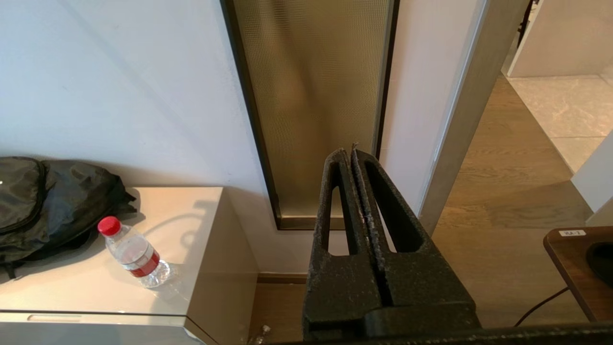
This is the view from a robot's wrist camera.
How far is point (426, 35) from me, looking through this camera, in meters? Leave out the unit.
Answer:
0.517
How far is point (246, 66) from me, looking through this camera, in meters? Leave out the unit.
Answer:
0.586
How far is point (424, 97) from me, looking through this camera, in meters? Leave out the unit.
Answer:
0.609
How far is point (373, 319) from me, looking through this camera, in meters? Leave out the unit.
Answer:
0.065
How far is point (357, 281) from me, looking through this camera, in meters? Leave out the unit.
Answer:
0.075
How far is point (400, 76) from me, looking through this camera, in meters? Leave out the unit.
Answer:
0.577
